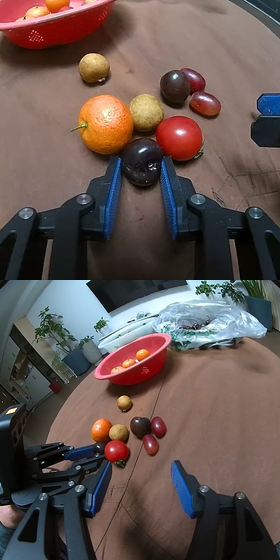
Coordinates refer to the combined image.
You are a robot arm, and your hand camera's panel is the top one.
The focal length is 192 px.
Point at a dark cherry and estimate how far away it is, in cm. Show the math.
Pixel: (142, 162)
Edges: (121, 158), (160, 166)
Size in the image = sqrt((160 - 121)**2 + (166 - 158)**2) = 40 px
Physical size ~ 2.5 cm
Depth = focal length * physical size / size in the image = 192 * 2.5 / 40 = 12.0 cm
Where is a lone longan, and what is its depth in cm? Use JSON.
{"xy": [94, 67], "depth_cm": 15.7}
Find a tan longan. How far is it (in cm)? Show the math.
Pixel: (146, 112)
Edges: (142, 94), (152, 131)
Size in the image = sqrt((152 - 142)**2 + (131 - 94)**2) = 38 px
Physical size ~ 2.7 cm
Depth = focal length * physical size / size in the image = 192 * 2.7 / 38 = 13.6 cm
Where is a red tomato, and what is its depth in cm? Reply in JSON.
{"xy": [179, 137], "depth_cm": 11.8}
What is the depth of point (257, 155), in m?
0.140
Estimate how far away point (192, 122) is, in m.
0.127
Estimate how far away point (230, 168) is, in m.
0.133
